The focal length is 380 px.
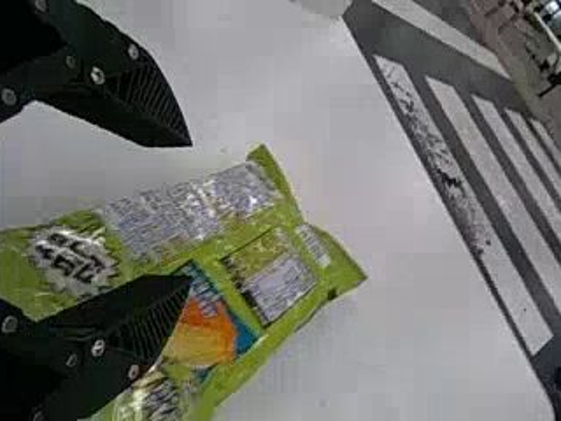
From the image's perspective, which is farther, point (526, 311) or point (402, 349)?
point (526, 311)

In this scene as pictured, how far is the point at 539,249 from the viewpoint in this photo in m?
2.813

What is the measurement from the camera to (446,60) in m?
3.908

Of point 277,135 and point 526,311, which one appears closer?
point 277,135

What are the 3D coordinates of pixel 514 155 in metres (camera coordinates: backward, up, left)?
(-3.673, 0.565, -2.390)

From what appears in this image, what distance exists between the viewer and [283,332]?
31.4 cm

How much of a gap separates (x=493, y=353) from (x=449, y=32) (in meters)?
5.218

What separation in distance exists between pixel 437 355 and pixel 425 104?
9.343ft

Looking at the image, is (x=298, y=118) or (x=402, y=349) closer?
(x=402, y=349)

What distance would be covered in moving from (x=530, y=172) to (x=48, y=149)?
4.393 metres

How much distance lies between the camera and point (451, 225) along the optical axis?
58.8 centimetres

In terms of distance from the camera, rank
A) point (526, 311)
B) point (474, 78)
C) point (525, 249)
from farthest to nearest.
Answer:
point (474, 78)
point (525, 249)
point (526, 311)

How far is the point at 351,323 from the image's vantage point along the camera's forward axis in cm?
37.9

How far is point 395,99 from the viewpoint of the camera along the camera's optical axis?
2624mm

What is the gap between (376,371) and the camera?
0.365 meters

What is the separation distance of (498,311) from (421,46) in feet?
12.195

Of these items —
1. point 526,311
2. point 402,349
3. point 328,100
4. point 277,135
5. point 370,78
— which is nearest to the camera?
point 402,349

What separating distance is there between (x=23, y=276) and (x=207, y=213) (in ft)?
0.432

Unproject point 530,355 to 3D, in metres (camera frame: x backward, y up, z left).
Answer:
(-1.987, -0.806, -1.386)

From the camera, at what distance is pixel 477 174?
2833 mm

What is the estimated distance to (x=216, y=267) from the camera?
1.001 ft

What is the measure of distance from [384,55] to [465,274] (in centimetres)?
278.6

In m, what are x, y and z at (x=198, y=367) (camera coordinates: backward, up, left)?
(-0.268, -0.108, 0.056)
